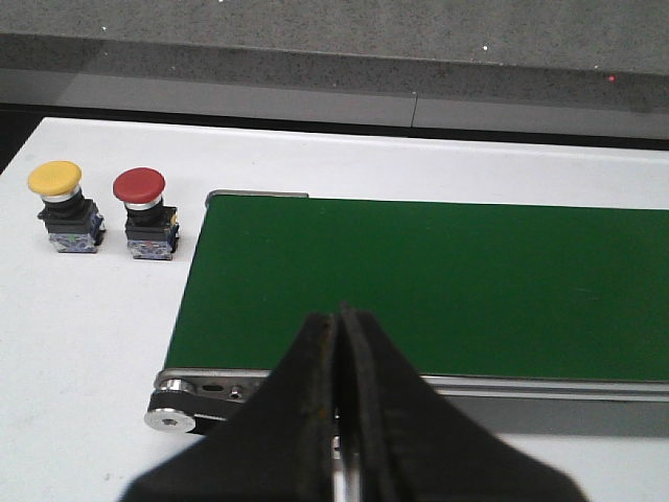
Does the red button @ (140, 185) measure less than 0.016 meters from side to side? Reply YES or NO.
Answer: NO
